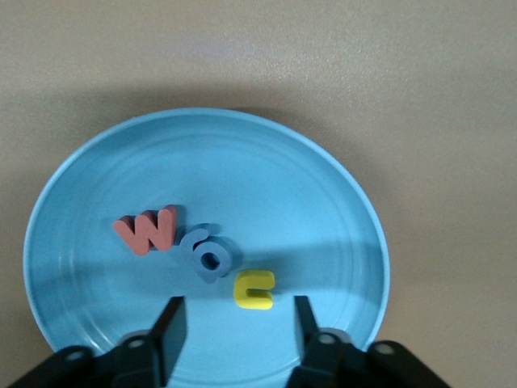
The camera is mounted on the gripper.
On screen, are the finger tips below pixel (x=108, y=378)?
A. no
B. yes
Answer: A
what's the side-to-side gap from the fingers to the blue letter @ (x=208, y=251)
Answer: left: 1.9 centimeters
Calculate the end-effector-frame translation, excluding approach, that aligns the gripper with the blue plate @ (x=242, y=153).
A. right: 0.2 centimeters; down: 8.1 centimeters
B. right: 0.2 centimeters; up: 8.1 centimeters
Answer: B
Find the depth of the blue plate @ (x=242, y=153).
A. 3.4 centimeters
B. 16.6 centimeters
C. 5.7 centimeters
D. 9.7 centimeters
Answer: B
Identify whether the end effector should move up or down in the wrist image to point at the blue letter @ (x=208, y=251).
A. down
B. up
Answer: B
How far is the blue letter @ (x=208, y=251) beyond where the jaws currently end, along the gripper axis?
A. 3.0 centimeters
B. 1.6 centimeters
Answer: B
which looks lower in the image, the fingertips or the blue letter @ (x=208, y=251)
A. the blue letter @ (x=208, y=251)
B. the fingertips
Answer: B
